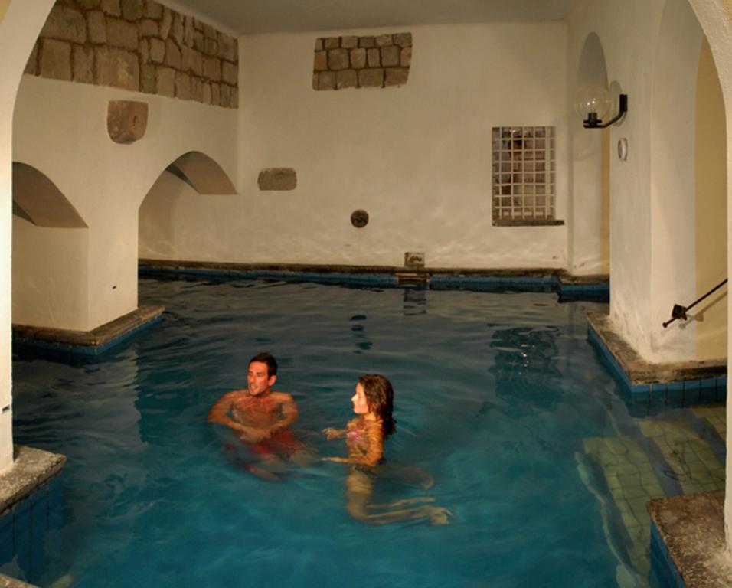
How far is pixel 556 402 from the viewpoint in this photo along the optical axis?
6156mm

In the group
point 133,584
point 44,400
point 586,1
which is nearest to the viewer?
point 133,584

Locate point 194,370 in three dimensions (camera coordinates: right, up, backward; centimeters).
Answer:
(-140, -62, -707)

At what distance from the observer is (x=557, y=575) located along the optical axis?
3.63 metres

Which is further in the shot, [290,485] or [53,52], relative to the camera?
[53,52]

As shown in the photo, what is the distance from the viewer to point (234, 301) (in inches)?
403

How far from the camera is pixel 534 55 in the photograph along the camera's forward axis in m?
11.5

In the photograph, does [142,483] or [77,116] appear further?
[77,116]

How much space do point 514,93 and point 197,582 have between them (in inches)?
368

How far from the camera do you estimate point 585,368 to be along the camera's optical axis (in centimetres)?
703

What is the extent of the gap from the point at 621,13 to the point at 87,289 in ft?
17.3

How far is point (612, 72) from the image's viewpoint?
25.0 ft

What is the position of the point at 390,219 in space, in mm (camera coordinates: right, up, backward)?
(339, 1051, -12203)

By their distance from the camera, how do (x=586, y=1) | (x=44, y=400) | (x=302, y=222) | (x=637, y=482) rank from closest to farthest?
(x=637, y=482), (x=44, y=400), (x=586, y=1), (x=302, y=222)

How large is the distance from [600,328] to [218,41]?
21.4ft

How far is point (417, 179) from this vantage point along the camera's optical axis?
12.0 meters

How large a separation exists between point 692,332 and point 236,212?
25.5 feet

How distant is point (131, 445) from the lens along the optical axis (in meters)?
5.30

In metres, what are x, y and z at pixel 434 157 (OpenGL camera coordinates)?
(0.94, 1.88, -11.95)

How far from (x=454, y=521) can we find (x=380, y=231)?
831 cm

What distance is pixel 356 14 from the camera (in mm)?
10977

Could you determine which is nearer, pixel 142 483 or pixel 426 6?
pixel 142 483

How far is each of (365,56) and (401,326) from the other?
4812 millimetres
